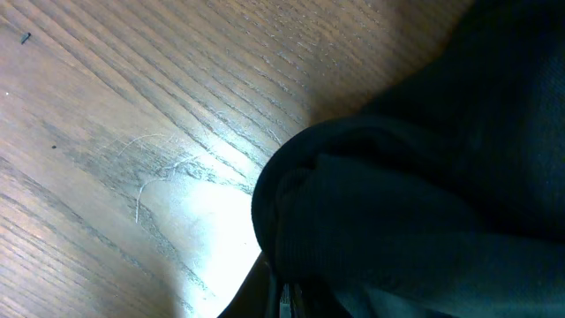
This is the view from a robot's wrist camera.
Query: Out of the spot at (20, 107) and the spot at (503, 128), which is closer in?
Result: the spot at (503, 128)
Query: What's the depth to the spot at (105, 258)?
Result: approximately 0.162m
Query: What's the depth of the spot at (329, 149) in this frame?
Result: approximately 0.130m
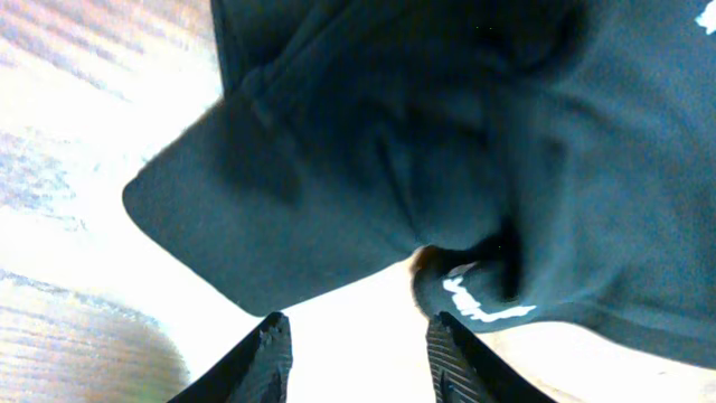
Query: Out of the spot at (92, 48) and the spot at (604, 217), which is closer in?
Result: the spot at (92, 48)
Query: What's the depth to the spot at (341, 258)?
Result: approximately 0.146m
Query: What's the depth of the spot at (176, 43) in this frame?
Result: approximately 0.117m
